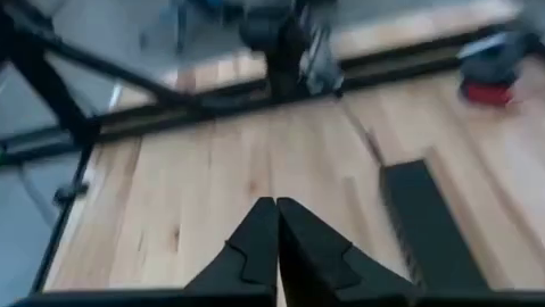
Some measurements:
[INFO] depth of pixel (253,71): 0.676 meters
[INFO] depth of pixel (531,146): 0.464 meters
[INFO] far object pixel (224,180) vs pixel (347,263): pixel (224,180)
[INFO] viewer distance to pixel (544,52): 0.555 meters
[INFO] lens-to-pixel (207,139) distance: 0.595 meters
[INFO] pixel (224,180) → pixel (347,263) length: 0.467 meters
